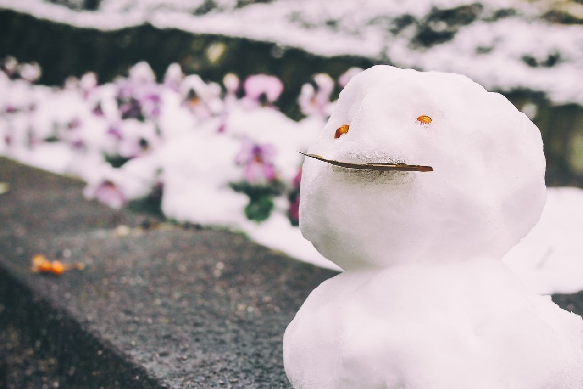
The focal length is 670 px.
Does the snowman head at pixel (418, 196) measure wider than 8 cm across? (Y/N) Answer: Y
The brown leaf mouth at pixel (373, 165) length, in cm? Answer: That's around 6.0 cm.
